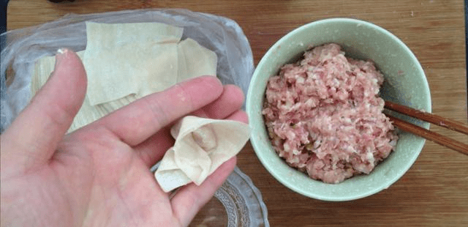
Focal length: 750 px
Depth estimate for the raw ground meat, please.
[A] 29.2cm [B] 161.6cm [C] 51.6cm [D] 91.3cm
[C] 51.6cm
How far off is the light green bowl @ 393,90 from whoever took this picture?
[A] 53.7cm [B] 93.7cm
[A] 53.7cm
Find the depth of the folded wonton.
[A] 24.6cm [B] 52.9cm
[B] 52.9cm
